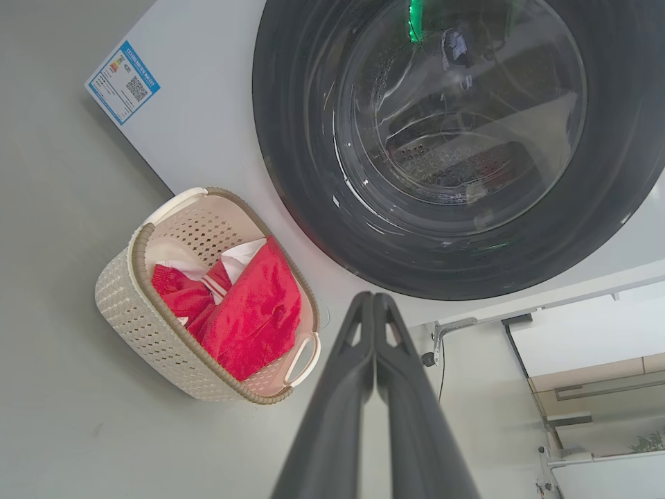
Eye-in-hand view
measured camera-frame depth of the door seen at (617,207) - 341 mm
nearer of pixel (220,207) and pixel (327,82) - Pixel (327,82)
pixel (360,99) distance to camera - 438 mm
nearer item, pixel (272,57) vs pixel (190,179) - Pixel (272,57)
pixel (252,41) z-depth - 394 mm
